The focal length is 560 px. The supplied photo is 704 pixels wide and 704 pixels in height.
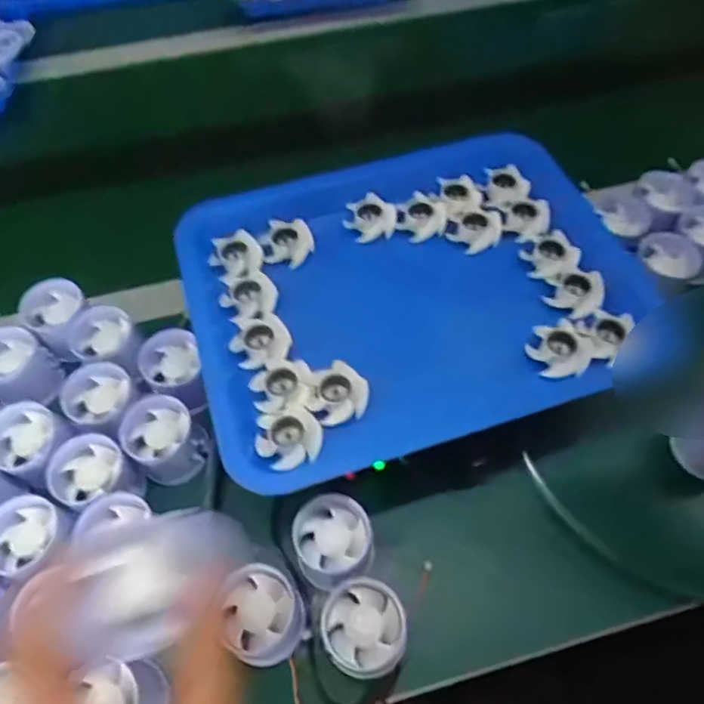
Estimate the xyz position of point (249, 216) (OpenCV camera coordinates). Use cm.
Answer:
(-8.6, -11.5, 47.6)

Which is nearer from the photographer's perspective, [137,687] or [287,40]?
[137,687]

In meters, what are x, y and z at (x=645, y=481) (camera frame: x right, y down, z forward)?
(0.230, 0.102, 0.442)

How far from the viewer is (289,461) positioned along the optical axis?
14.77 inches

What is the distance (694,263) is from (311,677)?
458mm

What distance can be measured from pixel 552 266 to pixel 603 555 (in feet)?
0.73

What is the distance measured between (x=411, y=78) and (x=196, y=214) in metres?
0.55

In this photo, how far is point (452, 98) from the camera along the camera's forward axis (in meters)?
0.88

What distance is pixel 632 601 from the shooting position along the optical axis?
398 mm

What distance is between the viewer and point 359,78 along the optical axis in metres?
0.89

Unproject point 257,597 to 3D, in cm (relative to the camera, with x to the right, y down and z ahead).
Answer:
(-6.1, 16.0, 36.8)

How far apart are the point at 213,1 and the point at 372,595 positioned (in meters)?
0.84

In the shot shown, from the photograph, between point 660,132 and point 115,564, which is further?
point 660,132

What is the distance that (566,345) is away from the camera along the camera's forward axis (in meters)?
0.42

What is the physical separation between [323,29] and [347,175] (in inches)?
18.35

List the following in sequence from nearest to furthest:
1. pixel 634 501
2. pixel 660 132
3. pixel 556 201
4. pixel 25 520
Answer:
pixel 25 520 < pixel 634 501 < pixel 556 201 < pixel 660 132

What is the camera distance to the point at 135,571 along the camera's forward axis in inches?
9.25

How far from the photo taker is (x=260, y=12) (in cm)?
81.8

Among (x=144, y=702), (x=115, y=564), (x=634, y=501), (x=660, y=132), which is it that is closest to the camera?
(x=144, y=702)

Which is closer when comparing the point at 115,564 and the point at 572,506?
the point at 115,564

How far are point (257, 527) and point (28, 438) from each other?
18.7cm

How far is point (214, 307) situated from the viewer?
441 mm

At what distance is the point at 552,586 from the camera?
407 mm
